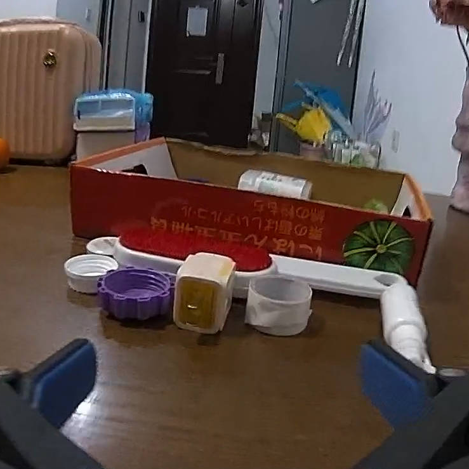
Looking at the image, the purple cap at (128, 293) is positioned relative to the red cardboard box at (188, 190) in this vertical direction: down.
For horizontal centring in the image, the purple cap at (128, 293) has to move to the right.
